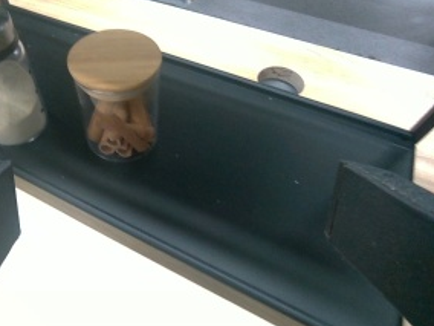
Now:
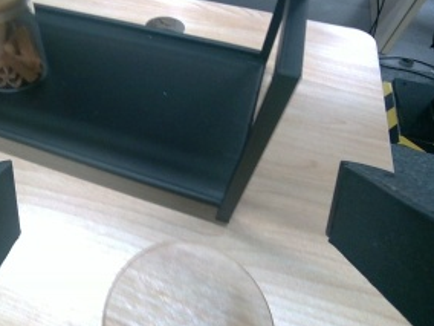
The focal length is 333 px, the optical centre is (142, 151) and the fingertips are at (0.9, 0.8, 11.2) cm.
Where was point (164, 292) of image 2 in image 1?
out of view
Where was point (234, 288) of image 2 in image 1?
out of view
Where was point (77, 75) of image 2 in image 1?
[189, 145]
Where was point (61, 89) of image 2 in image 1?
[174, 164]
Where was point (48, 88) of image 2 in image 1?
[158, 160]
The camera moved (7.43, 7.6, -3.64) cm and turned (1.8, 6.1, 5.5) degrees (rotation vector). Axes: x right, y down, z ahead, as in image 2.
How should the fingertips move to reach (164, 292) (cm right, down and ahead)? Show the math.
Match in image 1: out of view, so can't triangulate
Depth ≈ 13.6 cm
Right of the camera = (x - centre x) × depth / focal length = (164 - 142) × 13.6 / 333 = 0.9 cm
Down from the camera = (y - centre y) × depth / focal length = (292 - 151) × 13.6 / 333 = 5.8 cm
Offset = (right, down, depth) - fingertips = (0.9, 5.8, 13.6) - (0.9, 0.8, 11.2) = (0.0, 5.0, 2.4) cm
Between the fingers? no
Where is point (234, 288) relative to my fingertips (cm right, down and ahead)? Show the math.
Match in image 1: out of view, so can't triangulate
Depth ≈ 13.7 cm
Right of the camera = (x - centre x) × depth / focal length = (234 - 142) × 13.7 / 333 = 3.8 cm
Down from the camera = (y - centre y) × depth / focal length = (288 - 151) × 13.7 / 333 = 5.6 cm
Offset = (right, down, depth) - fingertips = (3.8, 5.6, 13.7) - (0.9, 0.8, 11.2) = (2.9, 4.8, 2.5) cm
Between the fingers? no
